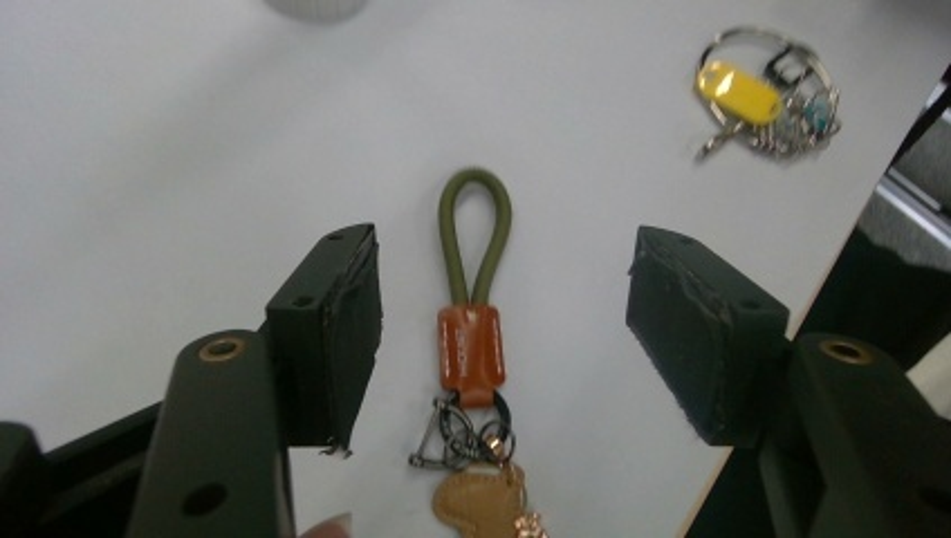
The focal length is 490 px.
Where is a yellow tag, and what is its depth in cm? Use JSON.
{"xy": [743, 95], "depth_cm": 26.2}
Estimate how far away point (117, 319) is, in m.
0.180
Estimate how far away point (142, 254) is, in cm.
19.0
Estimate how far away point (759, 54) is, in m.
0.295
